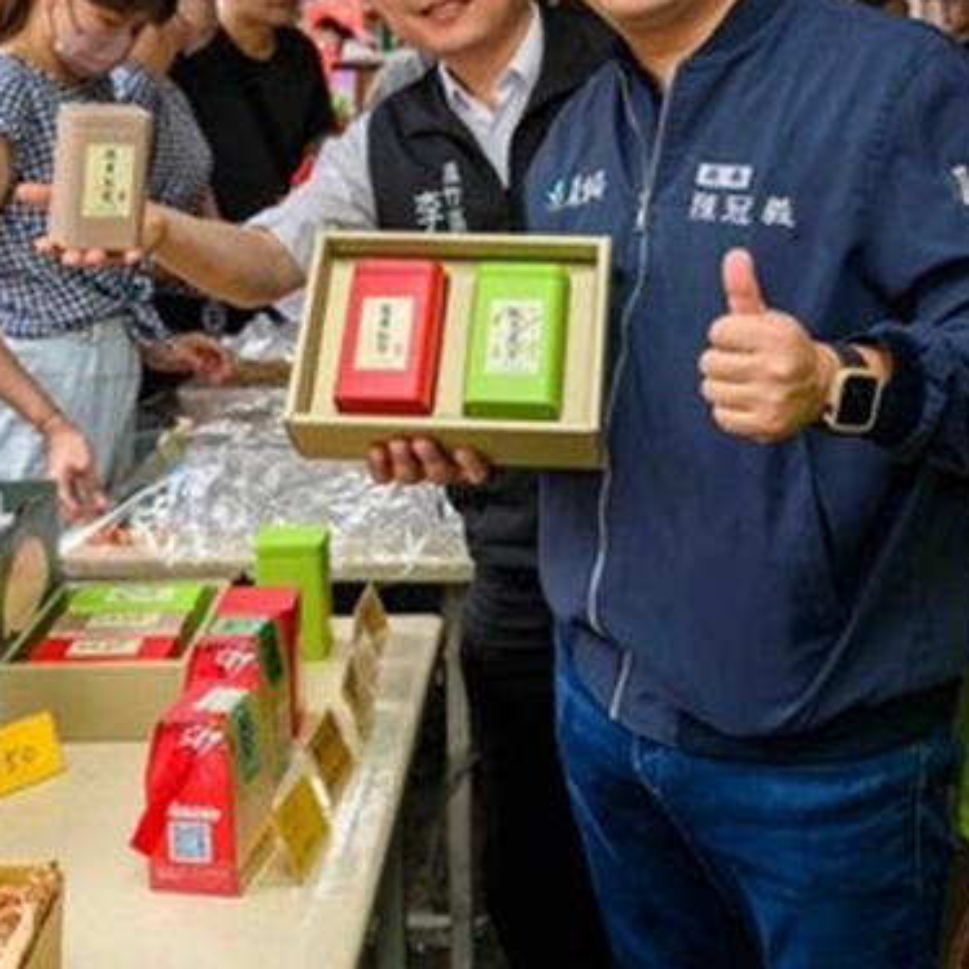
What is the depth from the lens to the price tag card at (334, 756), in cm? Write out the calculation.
Edges: (329, 710), (332, 802)
True size parallel to the image plane ≈ 9.5 cm
Size in pixels = √((332 − 329)² + (802 − 710)²) = 92 px
Focal length ≈ 1820 px
Depth = focal length × true size / size in pixels = 1820 × 9.5 / 92 = 187.9 cm
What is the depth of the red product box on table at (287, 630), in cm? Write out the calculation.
Edges: (289, 586), (292, 732)
True size parallel to the image plane ≈ 15.9 cm
Size in pixels = √((292 − 289)² + (732 − 586)²) = 146 px
Depth = focal length × true size / size in pixels = 1820 × 15.9 / 146 = 198.2 cm
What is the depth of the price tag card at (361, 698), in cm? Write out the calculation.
Edges: (367, 655), (359, 743)
True size parallel to the image plane ≈ 10.0 cm
Size in pixels = √((367 − 359)² + (743 − 655)²) = 88 px
Depth = focal length × true size / size in pixels = 1820 × 10.0 / 88 = 206.8 cm
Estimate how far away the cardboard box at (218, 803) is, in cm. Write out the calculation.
Edges: (228, 685), (194, 896)
True size parallel to the image plane ≈ 18.8 cm
Size in pixels = √((228 − 194)² + (896 − 685)²) = 214 px
Depth = focal length × true size / size in pixels = 1820 × 18.8 / 214 = 159.9 cm
